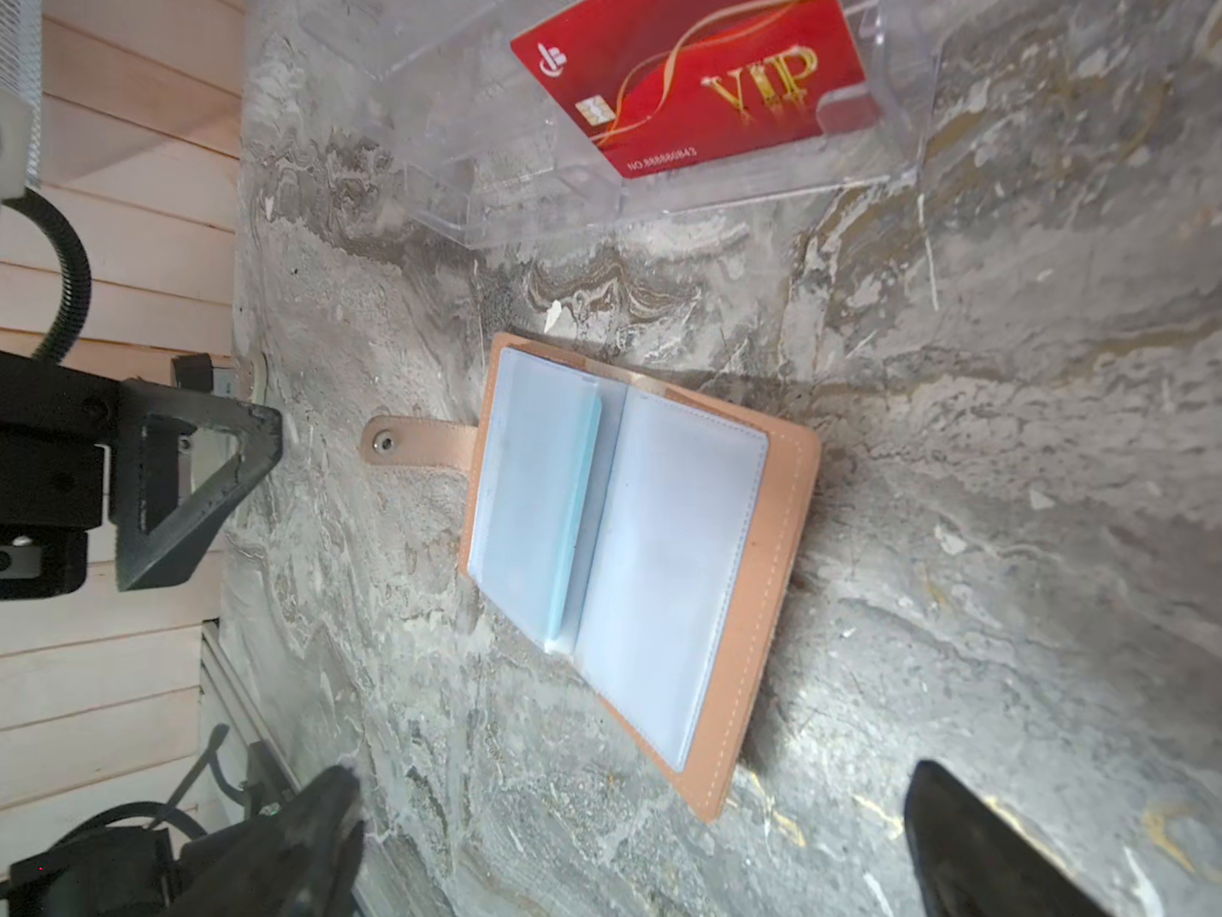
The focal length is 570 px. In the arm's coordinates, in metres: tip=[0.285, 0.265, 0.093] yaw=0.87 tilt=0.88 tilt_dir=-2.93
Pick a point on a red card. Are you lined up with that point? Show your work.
Red card: pixel (705, 62)
Where the gripper would land if lowered straight down: (830, 677)
Offset right in the image: about -0.014 m
Offset up in the image: about 0.144 m
Image right, in the arm's axes = (cos(yaw), sin(yaw)) = (cos(0.87), sin(0.87)) = (0.645, 0.764)
Image up, in the arm's axes = (-sin(yaw), cos(yaw)) = (-0.764, 0.645)
Move = offset right * image right + offset up * image up = -0.014 * (0.645, 0.764) + 0.144 * (-0.764, 0.645) = (-0.119, 0.082) m
Goal = tip + move = (0.285, 0.265) + (-0.119, 0.082) = (0.166, 0.347) m
Length of the move = sqrt((-0.119)^2 + 0.082^2) = 0.145 m
Lined up (within 0.02 m)? 0.145 >= 0.02, so no
